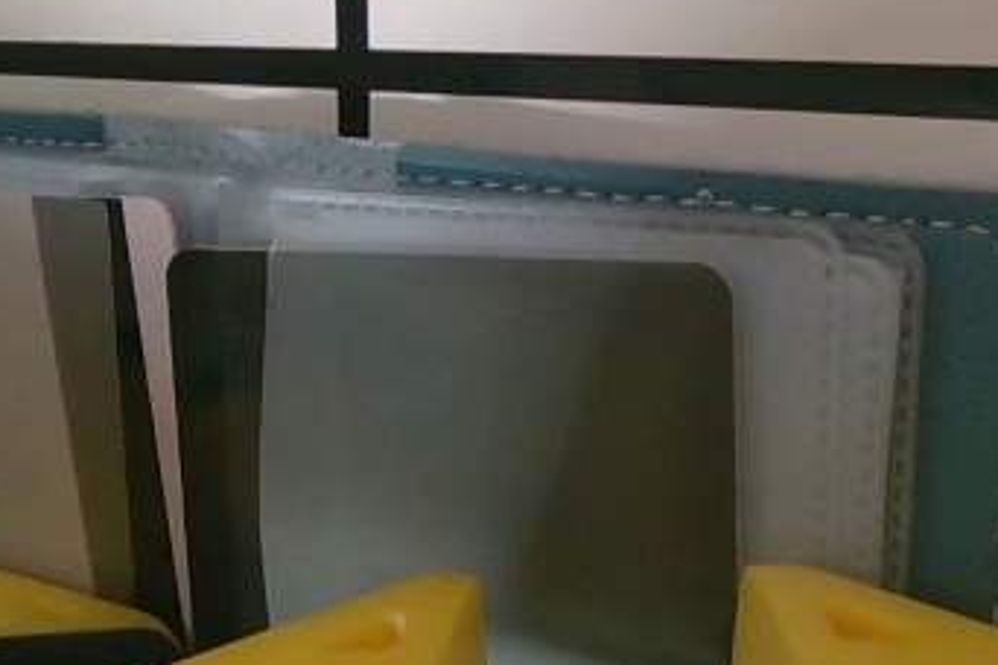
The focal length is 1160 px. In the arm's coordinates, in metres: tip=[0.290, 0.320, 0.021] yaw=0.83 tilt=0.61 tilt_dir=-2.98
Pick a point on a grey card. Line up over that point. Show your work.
Grey card: at (517, 424)
Where the gripper would land: (647, 604)
Error right in the picture ≈ -0.011 m
Error up in the picture ≈ 0.015 m
Picture right, in the arm's axes = (cos(yaw), sin(yaw)) = (cos(0.83), sin(0.83)) = (0.675, 0.738)
Picture up, in the arm's axes = (-sin(yaw), cos(yaw)) = (-0.738, 0.675)
Move = error right × picture right + error up × picture up = -0.011 × (0.675, 0.738) + 0.015 × (-0.738, 0.675) = (-0.018, 0.002) m
New position = tip + move = (0.290, 0.320) + (-0.018, 0.002) = (0.272, 0.322) m
Length of the move = √((-0.018)² + 0.002²) = 0.018 m
Lined up already (within 0.02 m)? 0.018 < 0.02, so yes
